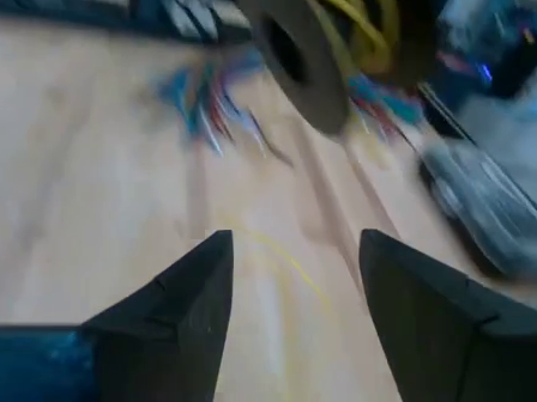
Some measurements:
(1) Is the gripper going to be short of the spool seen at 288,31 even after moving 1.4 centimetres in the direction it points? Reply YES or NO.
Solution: YES.
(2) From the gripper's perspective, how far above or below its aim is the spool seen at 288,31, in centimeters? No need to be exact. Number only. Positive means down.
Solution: -6
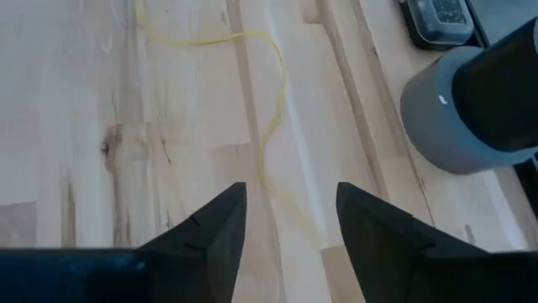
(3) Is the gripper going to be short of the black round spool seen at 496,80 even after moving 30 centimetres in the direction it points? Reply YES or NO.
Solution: NO.
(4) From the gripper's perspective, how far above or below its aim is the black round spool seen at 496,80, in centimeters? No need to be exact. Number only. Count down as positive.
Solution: -3
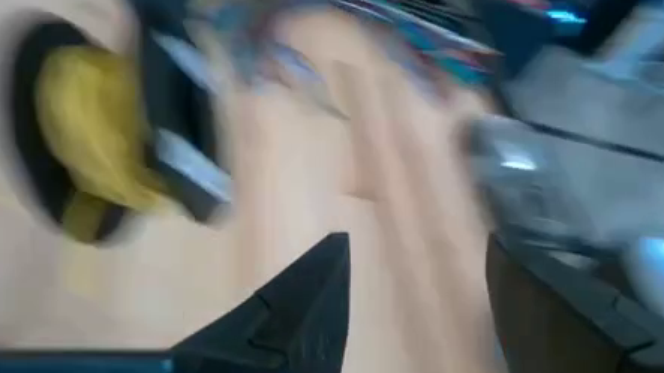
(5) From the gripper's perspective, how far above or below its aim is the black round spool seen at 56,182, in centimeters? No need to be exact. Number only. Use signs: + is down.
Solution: -1
